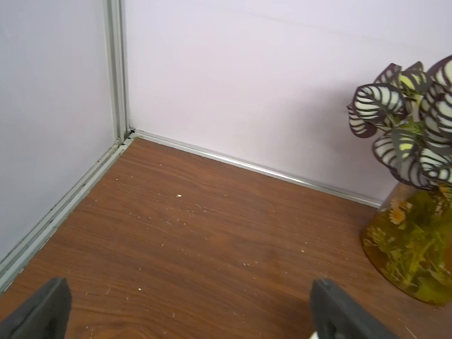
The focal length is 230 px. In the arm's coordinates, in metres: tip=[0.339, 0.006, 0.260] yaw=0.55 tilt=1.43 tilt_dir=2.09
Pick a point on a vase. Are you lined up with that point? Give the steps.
Vase: pixel (437, 247)
Spot straight below the gripper: below the image
Error right in the image ≈ 0.371 m
Error up in the image ≈ 0.146 m
Image right, in the arm's axes = (cos(yaw), sin(yaw)) = (cos(0.55), sin(0.55)) = (0.853, 0.523)
Image up, in the arm's axes = (-sin(yaw), cos(yaw)) = (-0.523, 0.853)
Move = error right × image right + error up × image up = 0.371 × (0.853, 0.523) + 0.146 × (-0.523, 0.853) = (0.240, 0.319) m
New position = tip + move = (0.339, 0.006) + (0.240, 0.319) = (0.579, 0.325) m
Length of the move = √(0.240² + 0.319²) = 0.399 m
Lined up (within 0.02 m)? 0.399 ≥ 0.02, so no
